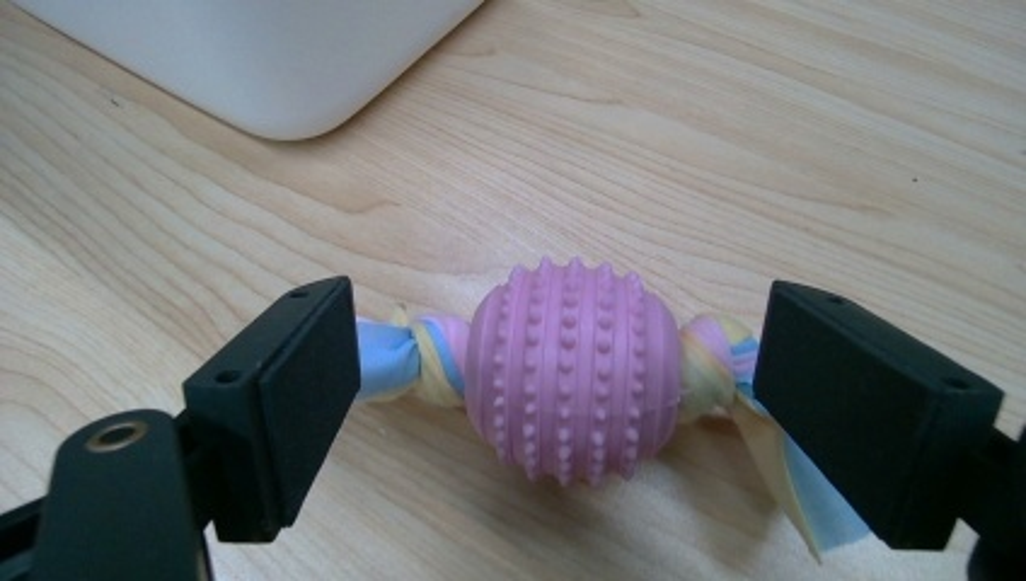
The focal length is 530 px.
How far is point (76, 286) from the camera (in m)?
0.181
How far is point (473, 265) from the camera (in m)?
0.186
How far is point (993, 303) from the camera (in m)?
0.178
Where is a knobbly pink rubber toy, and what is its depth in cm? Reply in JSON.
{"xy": [572, 369], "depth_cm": 11.1}
